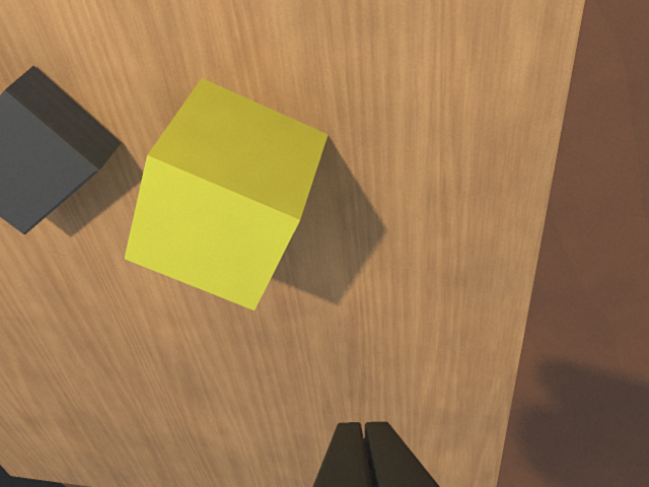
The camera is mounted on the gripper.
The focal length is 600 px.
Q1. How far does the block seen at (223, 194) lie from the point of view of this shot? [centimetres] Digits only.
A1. 19.5

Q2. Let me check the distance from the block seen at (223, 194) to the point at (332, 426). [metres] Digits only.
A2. 0.230

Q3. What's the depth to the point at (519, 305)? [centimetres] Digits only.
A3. 27.9

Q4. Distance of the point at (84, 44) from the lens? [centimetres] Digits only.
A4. 22.7

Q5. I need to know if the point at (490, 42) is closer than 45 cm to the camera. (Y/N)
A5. Y

